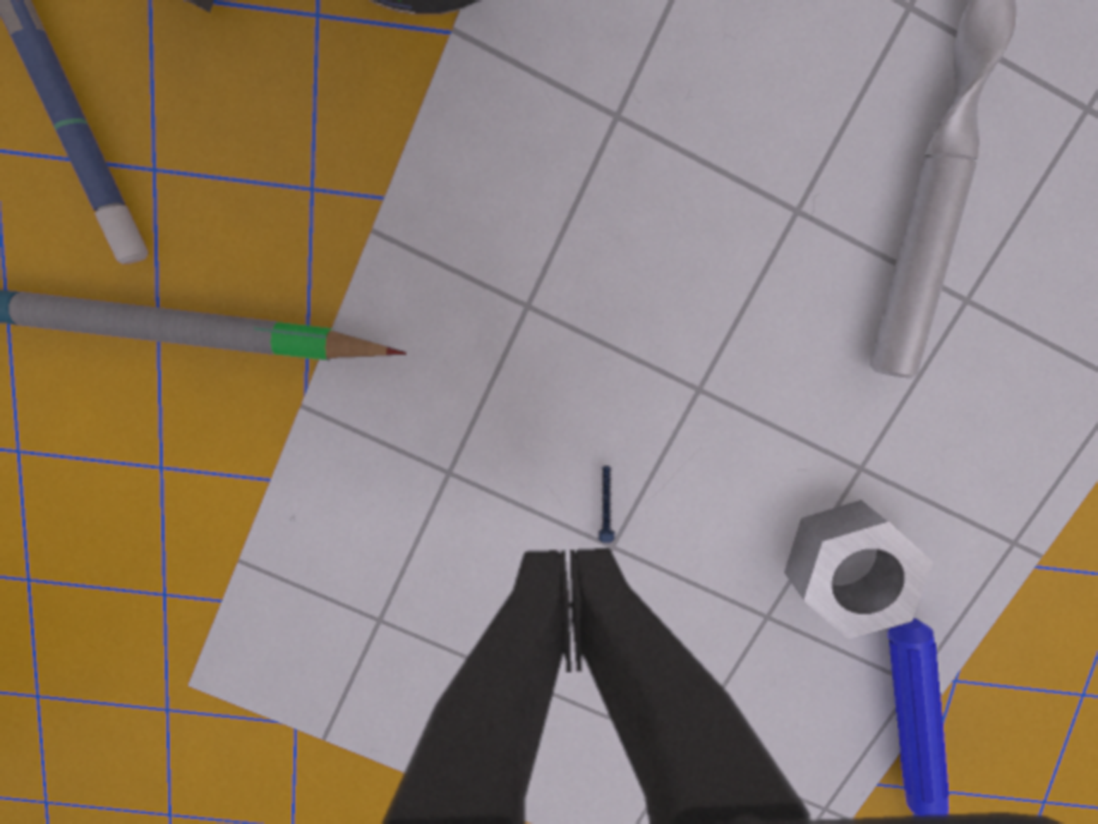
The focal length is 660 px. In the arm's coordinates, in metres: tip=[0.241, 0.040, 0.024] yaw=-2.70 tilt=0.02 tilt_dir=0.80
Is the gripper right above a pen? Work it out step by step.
Pen: at (184, 327)
Going straight down, the gripper lands at: (565, 518)
Gap right in the image: about -0.101 m
Gap up in the image: about 0.062 m
Image right, in the arm's axes = (cos(yaw), sin(yaw)) = (cos(-2.70), sin(-2.70)) = (-0.904, -0.427)
Image up, in the arm's axes = (-sin(yaw), cos(yaw)) = (0.427, -0.904)
Move = gap right * image right + gap up * image up = -0.101 * (-0.904, -0.427) + 0.062 * (0.427, -0.904) = (0.118, -0.013) m
Goal = tip + move = (0.241, 0.040) + (0.118, -0.013) = (0.359, 0.027) m
Distance to move = sqrt(0.118^2 + (-0.013)^2) = 0.119 m
Lined up (within 0.02 m)? 0.119 >= 0.02, so no
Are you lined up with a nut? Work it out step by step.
Nut: at (872, 591)
Going straight down, the gripper lands at: (565, 518)
Gap right in the image: about 0.091 m
Gap up in the image: about -0.023 m
Image right, in the arm's axes = (cos(yaw), sin(yaw)) = (cos(-2.70), sin(-2.70)) = (-0.904, -0.427)
Image up, in the arm's axes = (-sin(yaw), cos(yaw)) = (0.427, -0.904)
Move = gap right * image right + gap up * image up = 0.091 * (-0.904, -0.427) + (-0.023) * (0.427, -0.904) = (-0.092, -0.018) m
Goal = tip + move = (0.241, 0.040) + (-0.092, -0.018) = (0.149, 0.022) m
Distance to move = sqrt((-0.092)^2 + (-0.018)^2) = 0.094 m
Lined up (within 0.02 m)? 0.094 >= 0.02, so no
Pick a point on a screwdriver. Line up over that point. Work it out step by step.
Screwdriver: at (920, 716)
Going straight down, the gripper lands at: (565, 518)
Gap right in the image: about 0.105 m
Gap up in the image: about -0.063 m
Image right, in the arm's axes = (cos(yaw), sin(yaw)) = (cos(-2.70), sin(-2.70)) = (-0.904, -0.427)
Image up, in the arm's axes = (-sin(yaw), cos(yaw)) = (0.427, -0.904)
Move = gap right * image right + gap up * image up = 0.105 * (-0.904, -0.427) + (-0.063) * (0.427, -0.904) = (-0.122, 0.012) m
Goal = tip + move = (0.241, 0.040) + (-0.122, 0.012) = (0.119, 0.052) m
Distance to move = sqrt((-0.122)^2 + 0.012^2) = 0.123 m
Lined up before the move (within 0.02 m)? 0.123 >= 0.02, so no
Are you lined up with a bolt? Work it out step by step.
Bolt: at (606, 529)
Going straight down, the gripper lands at: (565, 518)
Gap right in the image: about 0.012 m
Gap up in the image: about -0.002 m
Image right, in the arm's axes = (cos(yaw), sin(yaw)) = (cos(-2.70), sin(-2.70)) = (-0.904, -0.427)
Image up, in the arm's axes = (-sin(yaw), cos(yaw)) = (0.427, -0.904)
Move = gap right * image right + gap up * image up = 0.012 * (-0.904, -0.427) + (-0.002) * (0.427, -0.904) = (-0.012, -0.003) m
Goal = tip + move = (0.241, 0.040) + (-0.012, -0.003) = (0.229, 0.037) m
Distance to move = sqrt((-0.012)^2 + (-0.003)^2) = 0.012 m
Lined up (within 0.02 m)? 0.012 < 0.02, so yes
